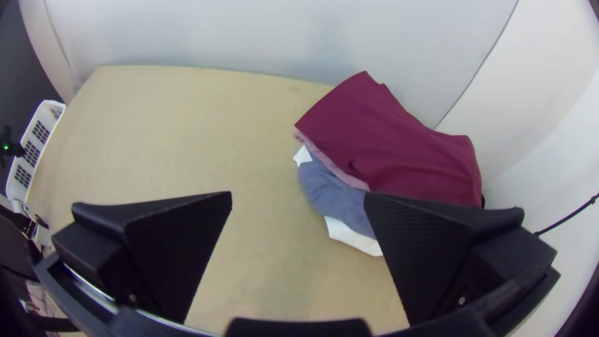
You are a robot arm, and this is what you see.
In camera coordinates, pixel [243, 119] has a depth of 0.50 meters.
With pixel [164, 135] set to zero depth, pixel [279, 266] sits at -0.12 meters.
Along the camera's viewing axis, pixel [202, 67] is 0.64 meters out.
